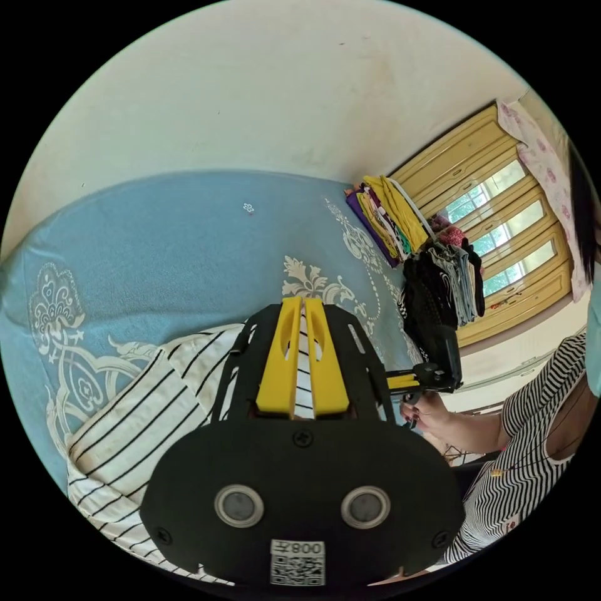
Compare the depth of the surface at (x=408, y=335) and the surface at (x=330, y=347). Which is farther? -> the surface at (x=408, y=335)
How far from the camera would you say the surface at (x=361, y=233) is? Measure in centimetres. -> 58.5 centimeters
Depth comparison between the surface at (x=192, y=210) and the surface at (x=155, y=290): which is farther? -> the surface at (x=192, y=210)
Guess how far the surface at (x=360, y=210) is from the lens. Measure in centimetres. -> 62.1 centimeters
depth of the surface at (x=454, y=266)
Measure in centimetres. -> 57.1 centimeters
